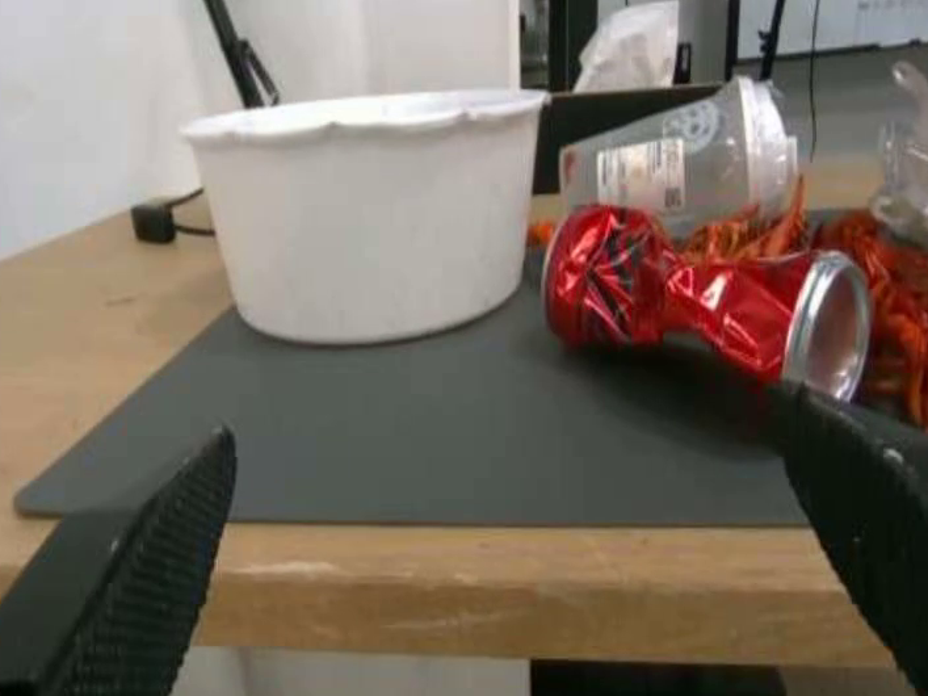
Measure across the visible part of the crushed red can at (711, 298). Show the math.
Actual size ≈ 13.2 cm
Opposite edges: (543, 266), (869, 329)
Size in the image = sqrt((869 - 543)^2 + (329 - 266)^2) = 332 px
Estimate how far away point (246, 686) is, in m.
1.067
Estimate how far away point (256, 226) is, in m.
0.334
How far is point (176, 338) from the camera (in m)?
0.387
